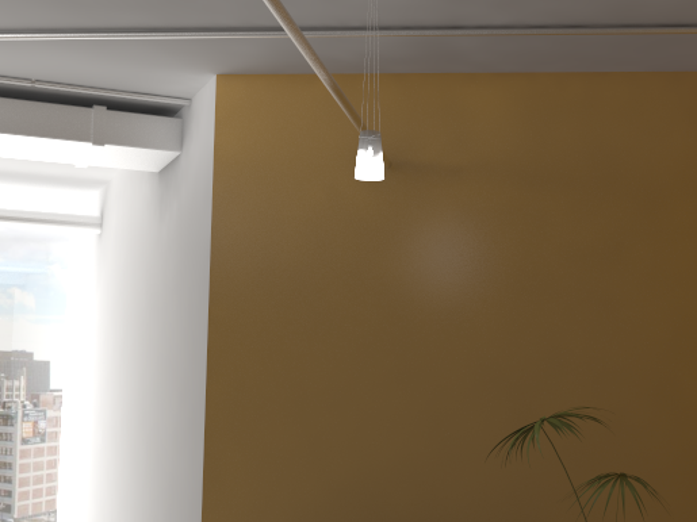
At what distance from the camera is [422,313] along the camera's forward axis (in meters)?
9.01

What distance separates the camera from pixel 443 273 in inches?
355

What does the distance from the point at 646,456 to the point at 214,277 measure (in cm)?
351

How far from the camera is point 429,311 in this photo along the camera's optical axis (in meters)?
8.99

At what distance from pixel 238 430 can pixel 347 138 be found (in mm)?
2361

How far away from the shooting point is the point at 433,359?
8947 millimetres

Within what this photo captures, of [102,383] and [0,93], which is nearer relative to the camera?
[0,93]

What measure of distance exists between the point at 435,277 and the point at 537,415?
129 centimetres

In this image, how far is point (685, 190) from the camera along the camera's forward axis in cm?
877

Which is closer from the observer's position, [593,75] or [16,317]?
[593,75]

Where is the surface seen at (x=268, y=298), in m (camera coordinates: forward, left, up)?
(9.22, 0.60, -0.28)

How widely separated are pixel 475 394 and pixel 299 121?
8.18 feet

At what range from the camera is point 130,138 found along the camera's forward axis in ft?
34.2

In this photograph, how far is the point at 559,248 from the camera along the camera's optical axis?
29.1ft

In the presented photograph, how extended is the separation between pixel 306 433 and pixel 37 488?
8.57m

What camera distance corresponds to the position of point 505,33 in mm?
8022

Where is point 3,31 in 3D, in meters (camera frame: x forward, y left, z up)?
(8.66, 2.36, 1.58)

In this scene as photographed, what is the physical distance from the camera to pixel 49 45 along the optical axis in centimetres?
894

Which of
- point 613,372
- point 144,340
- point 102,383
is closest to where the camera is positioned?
point 613,372

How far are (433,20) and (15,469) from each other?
10.7 m

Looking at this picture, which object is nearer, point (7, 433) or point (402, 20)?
point (402, 20)

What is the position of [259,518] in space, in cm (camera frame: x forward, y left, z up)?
(902, 66, -192)

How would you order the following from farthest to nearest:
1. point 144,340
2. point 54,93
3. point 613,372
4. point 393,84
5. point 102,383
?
point 102,383
point 144,340
point 54,93
point 393,84
point 613,372
